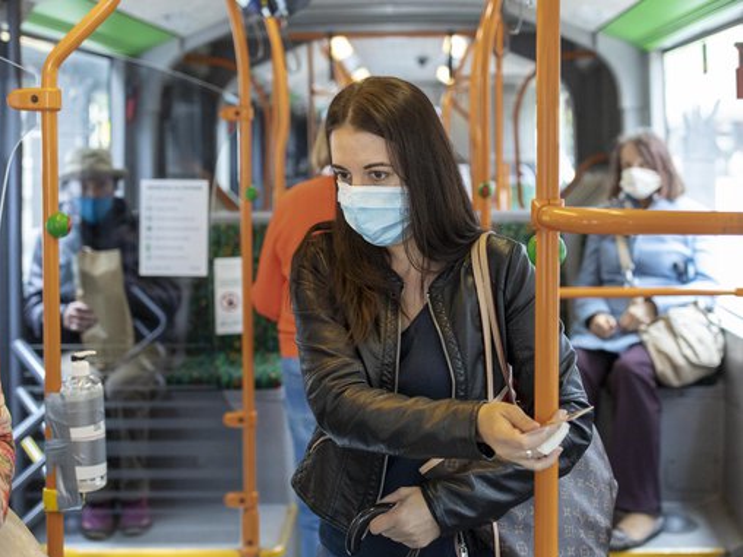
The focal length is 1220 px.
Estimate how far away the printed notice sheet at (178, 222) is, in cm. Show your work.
Endpoints: (174, 178), (174, 277)
Real size ≈ 35.4 cm
Size in the image = 277 − 178 = 99 px
Distance from the camera = focal length × real size / size in the image = 1220 × 35.4 / 99 = 436.2 cm
